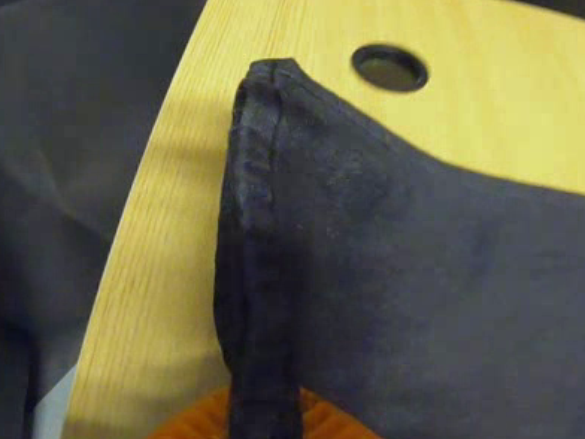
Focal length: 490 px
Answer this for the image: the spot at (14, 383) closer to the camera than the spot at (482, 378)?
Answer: No.
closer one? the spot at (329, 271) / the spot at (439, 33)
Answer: That's the spot at (329, 271).
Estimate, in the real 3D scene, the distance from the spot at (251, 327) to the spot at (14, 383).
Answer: It comes to 70.9 cm.
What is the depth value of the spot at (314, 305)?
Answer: Depth: 19.8 cm.
